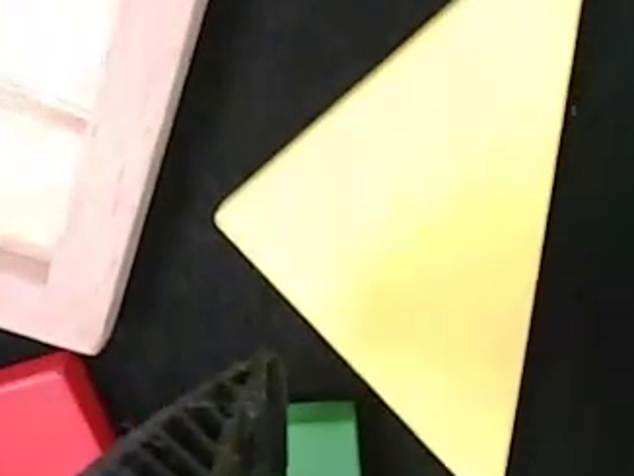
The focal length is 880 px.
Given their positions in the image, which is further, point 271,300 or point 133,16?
point 271,300

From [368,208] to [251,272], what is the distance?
24 mm

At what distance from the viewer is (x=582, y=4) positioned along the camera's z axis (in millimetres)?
127

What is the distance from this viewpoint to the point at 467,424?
0.145 metres

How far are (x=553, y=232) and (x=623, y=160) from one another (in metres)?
0.015

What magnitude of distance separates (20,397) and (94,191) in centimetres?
3.8

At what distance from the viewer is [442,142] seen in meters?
0.129

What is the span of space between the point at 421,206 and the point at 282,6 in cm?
3.5

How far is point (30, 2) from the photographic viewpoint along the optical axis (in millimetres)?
130

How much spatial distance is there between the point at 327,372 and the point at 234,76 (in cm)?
5.2

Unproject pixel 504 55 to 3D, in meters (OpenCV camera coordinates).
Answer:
(0.026, -0.026, 0.124)

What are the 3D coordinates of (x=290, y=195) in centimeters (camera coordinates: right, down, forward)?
(-0.4, -0.6, 13.2)

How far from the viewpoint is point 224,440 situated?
10.9 cm

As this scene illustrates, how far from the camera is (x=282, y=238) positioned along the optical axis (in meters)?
0.135

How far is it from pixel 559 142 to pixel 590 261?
0.067ft

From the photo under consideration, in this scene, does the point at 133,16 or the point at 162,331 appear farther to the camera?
the point at 162,331

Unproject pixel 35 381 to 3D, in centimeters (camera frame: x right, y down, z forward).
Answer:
(-4.5, 2.3, 14.4)

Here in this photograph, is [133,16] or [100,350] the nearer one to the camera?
[133,16]

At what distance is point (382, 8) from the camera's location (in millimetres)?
129

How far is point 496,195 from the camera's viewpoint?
131 mm

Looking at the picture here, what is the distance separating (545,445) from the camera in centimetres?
15.2
